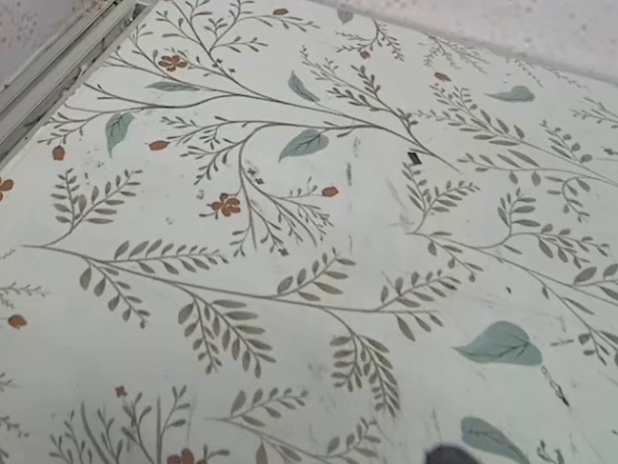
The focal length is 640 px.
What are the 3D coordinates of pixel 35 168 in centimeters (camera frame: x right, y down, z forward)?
(-13.1, -2.7, 28.8)

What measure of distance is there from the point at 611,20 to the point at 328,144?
21.4 cm

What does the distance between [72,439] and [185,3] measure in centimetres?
27.9

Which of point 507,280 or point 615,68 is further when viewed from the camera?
point 615,68

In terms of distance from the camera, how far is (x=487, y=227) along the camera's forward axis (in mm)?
325

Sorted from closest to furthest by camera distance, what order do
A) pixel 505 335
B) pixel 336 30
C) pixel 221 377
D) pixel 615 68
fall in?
pixel 221 377
pixel 505 335
pixel 336 30
pixel 615 68

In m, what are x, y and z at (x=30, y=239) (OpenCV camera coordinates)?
(-0.121, 0.005, 0.263)

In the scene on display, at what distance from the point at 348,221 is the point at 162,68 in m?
0.138

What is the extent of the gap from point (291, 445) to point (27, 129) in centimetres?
21.1

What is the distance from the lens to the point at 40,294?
0.248 metres

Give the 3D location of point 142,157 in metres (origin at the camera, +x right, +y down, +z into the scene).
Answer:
(-0.083, -0.034, 0.308)

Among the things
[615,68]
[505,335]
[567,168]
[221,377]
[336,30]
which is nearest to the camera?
[221,377]

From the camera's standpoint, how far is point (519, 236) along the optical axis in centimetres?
32.5

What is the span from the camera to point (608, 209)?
348 millimetres

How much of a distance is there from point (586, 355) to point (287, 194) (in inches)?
5.02

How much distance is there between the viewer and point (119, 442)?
22.1cm

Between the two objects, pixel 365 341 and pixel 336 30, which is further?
pixel 336 30

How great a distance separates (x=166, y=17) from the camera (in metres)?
0.389

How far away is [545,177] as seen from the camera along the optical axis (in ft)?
1.163

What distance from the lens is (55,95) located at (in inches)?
13.74

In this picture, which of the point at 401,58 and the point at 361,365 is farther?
the point at 401,58

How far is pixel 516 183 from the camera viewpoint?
34.8 centimetres

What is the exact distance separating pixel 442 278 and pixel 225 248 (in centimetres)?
9.2
